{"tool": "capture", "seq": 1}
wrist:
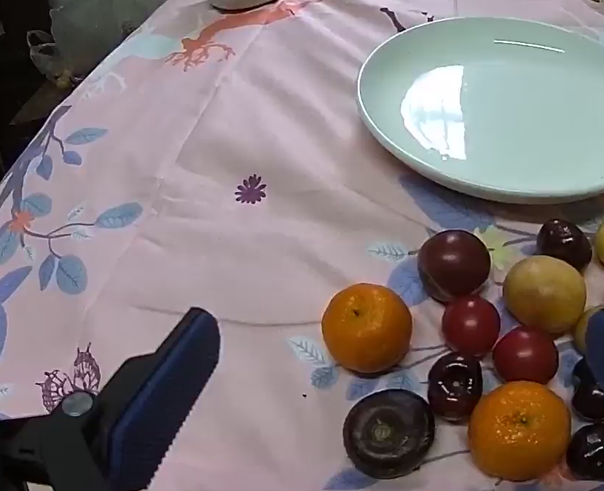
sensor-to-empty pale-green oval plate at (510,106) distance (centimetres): 32.8
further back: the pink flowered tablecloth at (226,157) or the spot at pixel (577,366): pink flowered tablecloth at (226,157)
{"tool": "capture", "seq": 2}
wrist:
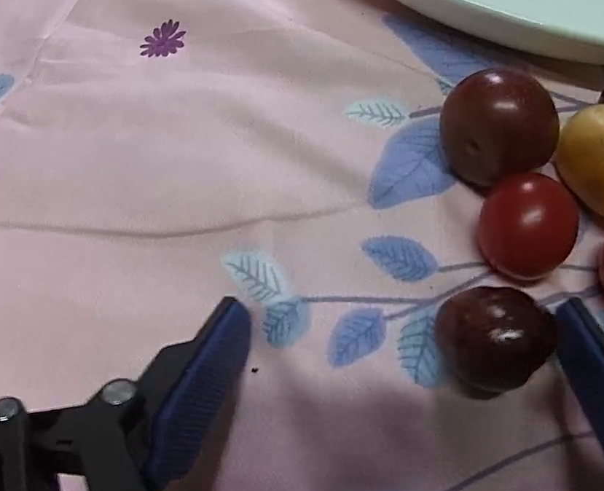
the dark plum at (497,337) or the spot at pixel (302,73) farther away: spot at pixel (302,73)
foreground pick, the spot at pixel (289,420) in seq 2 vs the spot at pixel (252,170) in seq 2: spot at pixel (289,420) in seq 2
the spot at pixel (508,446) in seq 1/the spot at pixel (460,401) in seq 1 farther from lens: spot at pixel (460,401) in seq 1
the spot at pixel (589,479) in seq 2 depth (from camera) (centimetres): 8.9
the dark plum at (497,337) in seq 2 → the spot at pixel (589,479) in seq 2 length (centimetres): 5.1
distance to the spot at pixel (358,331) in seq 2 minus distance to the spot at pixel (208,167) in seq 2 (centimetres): -3.2
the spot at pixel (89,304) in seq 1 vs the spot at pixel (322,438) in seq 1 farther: spot at pixel (89,304) in seq 1
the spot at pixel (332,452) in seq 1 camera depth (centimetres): 20.1
